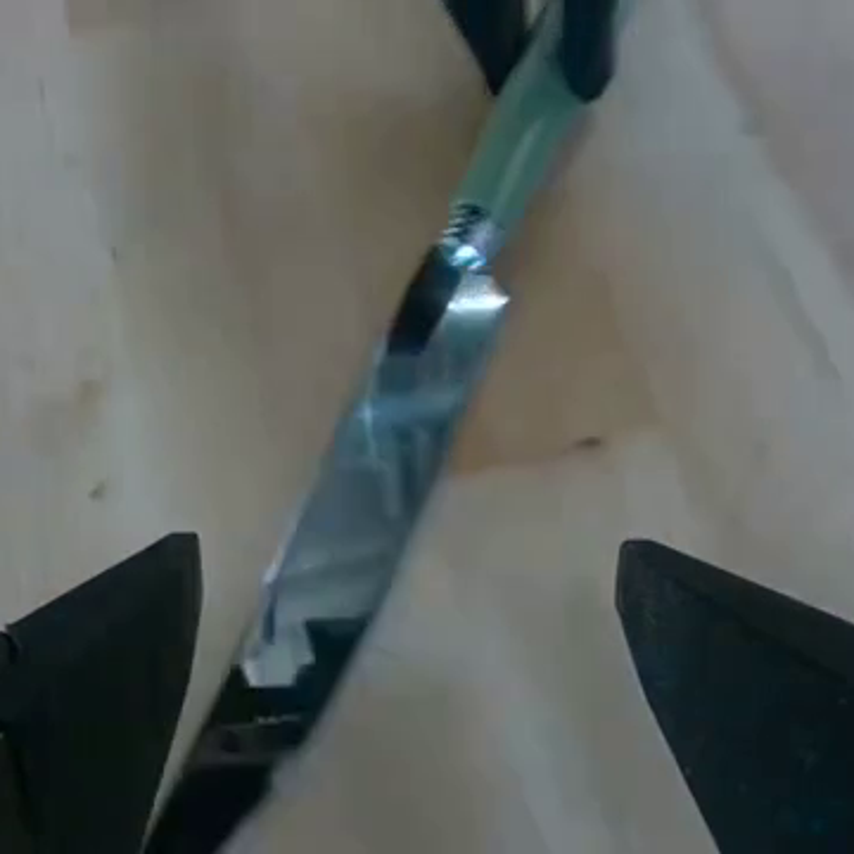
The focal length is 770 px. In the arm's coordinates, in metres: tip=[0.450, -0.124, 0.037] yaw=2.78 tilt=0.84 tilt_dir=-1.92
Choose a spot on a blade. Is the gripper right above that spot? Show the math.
Blade: at (383, 451)
Spot straight below the gripper: (405, 601)
Gap right in the picture ≈ -0.004 m
Gap up in the picture ≈ 0.026 m
Picture right, in the arm's axes = (cos(yaw), sin(yaw)) = (cos(2.78), sin(2.78)) = (-0.935, 0.354)
Picture up, in the arm's axes = (-sin(yaw), cos(yaw)) = (-0.354, -0.935)
Move = gap right · picture right + gap up · picture up = -0.004 · (-0.935, 0.354) + 0.026 · (-0.354, -0.935) = (-0.005, -0.026) m
Target = tip + move = (0.450, -0.124) + (-0.005, -0.026) = (0.445, -0.150) m
Distance to move = √((-0.005)² + (-0.026)²) = 0.026 m
Lined up (within 0.02 m)? 0.026 ≥ 0.02, so no
